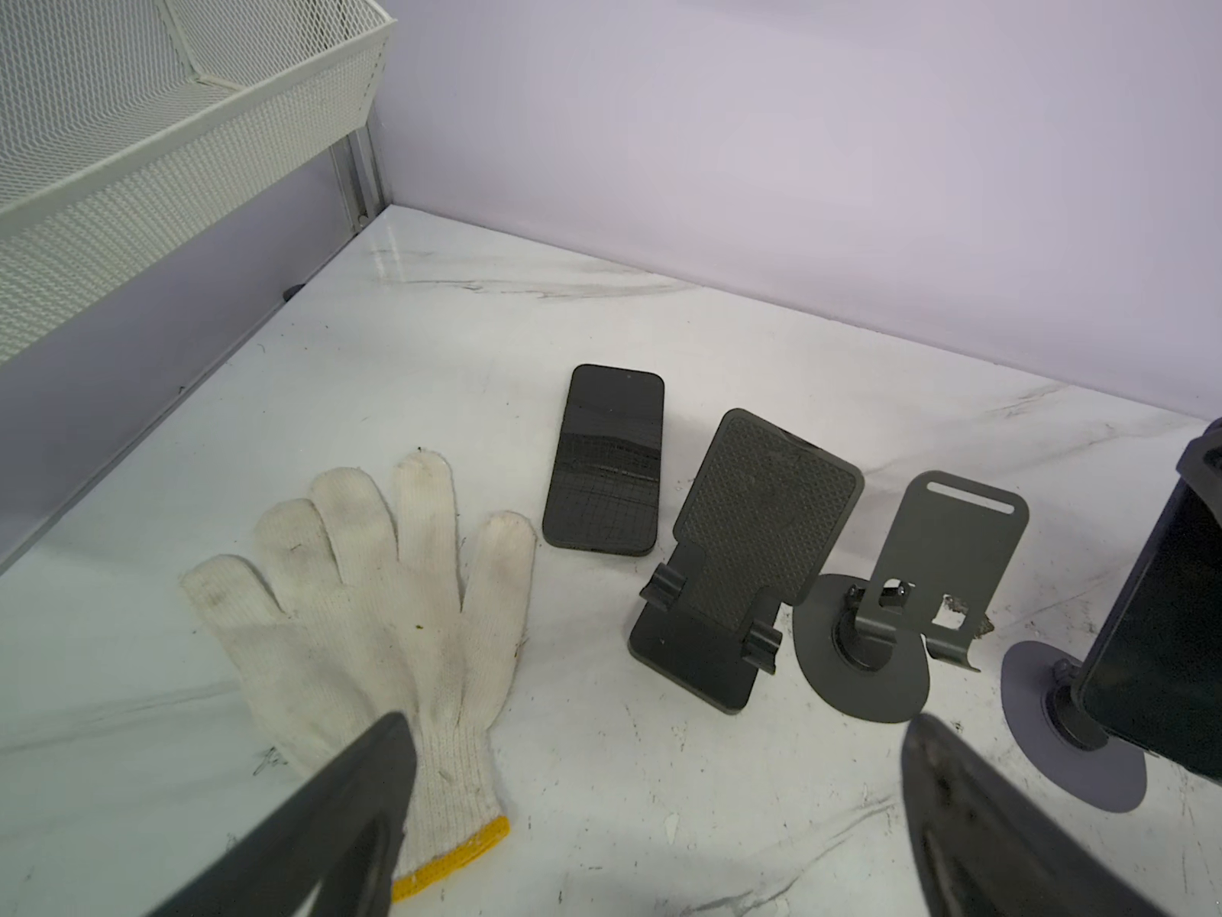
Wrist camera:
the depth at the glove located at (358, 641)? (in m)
Approximately 0.26 metres.
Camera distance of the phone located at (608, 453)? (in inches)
Approximately 14 inches.
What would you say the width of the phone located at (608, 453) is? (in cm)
Approximately 7 centimetres.
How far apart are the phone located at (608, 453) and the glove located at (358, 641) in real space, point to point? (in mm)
Approximately 178 millimetres.
